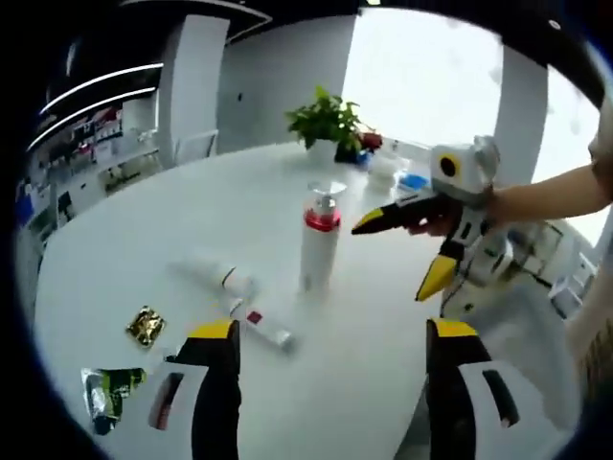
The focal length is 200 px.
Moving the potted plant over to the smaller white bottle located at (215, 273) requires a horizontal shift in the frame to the left.
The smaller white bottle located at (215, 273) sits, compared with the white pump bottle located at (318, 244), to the left in the photo.
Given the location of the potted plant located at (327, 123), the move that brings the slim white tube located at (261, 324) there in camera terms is 82 mm to the right, 614 mm up and 595 mm forward.
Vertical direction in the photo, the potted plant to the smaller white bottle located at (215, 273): down.
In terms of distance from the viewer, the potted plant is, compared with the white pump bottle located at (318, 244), farther.
